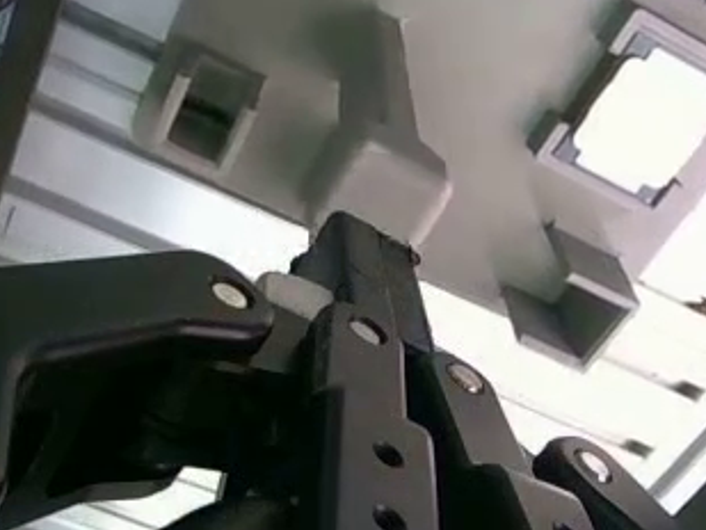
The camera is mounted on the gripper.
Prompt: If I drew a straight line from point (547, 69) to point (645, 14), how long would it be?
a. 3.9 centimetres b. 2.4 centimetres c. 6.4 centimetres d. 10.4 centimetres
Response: a

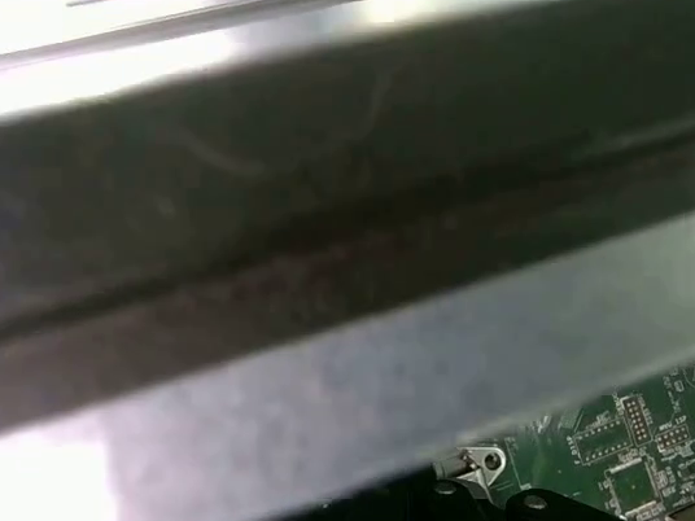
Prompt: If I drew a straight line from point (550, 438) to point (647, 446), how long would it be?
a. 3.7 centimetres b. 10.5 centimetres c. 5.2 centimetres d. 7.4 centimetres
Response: a

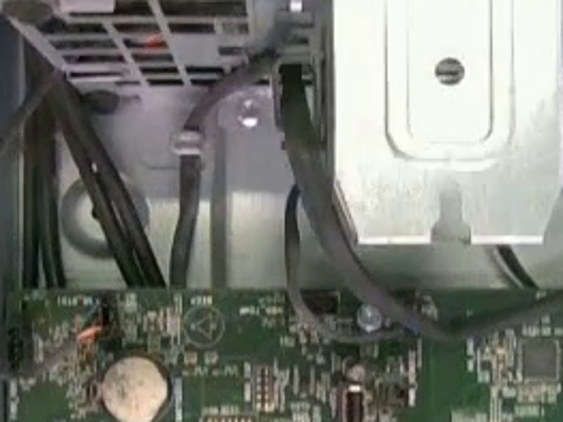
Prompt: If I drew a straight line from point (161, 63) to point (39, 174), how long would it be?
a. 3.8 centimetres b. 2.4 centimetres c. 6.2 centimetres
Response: c

